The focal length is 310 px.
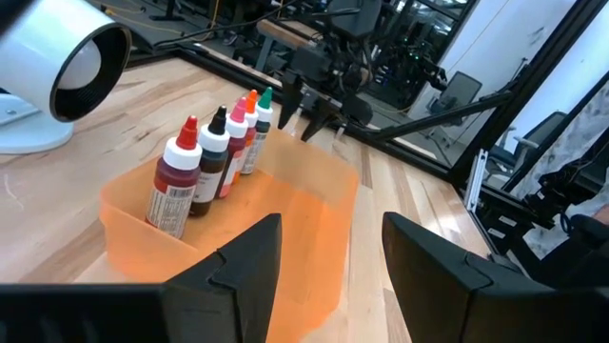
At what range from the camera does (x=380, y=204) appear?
521 mm

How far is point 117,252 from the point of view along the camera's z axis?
23.1cm

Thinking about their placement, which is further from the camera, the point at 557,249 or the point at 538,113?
the point at 538,113

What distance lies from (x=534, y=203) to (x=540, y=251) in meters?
2.039

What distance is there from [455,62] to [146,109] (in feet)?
14.498

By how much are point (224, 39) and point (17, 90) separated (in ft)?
12.428

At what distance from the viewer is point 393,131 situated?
0.741m

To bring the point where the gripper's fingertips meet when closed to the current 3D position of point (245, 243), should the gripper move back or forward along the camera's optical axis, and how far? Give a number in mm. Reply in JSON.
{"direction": "back", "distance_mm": 30}

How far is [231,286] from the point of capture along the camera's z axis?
0.060 meters

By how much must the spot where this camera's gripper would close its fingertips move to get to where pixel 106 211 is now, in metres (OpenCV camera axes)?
(-0.148, 0.006, 0.100)

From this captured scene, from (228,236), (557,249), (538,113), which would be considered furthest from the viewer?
(538,113)

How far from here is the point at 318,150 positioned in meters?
0.428

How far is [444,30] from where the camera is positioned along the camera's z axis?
3926mm

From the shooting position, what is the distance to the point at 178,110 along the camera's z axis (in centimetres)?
50.5

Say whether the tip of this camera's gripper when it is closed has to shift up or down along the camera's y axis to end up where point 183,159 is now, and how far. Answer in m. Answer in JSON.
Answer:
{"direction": "up", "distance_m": 0.031}

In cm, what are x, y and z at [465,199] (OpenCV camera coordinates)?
(35.7, 5.6, 68.6)

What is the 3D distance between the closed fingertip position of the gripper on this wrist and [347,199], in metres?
0.289

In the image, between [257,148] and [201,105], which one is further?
[201,105]

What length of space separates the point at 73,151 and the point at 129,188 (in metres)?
0.148

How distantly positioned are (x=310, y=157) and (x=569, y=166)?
67.6cm

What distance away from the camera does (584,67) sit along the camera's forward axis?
114.76 inches

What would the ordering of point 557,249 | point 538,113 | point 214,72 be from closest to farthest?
point 214,72
point 557,249
point 538,113

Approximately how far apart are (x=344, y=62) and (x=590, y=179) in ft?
2.182

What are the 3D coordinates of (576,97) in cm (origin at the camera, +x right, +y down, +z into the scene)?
(249.2, -70.8, 281.6)

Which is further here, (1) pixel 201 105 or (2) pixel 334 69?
(1) pixel 201 105

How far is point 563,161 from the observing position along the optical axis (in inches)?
96.11

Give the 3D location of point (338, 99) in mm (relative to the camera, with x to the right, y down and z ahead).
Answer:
(47, -112, 461)
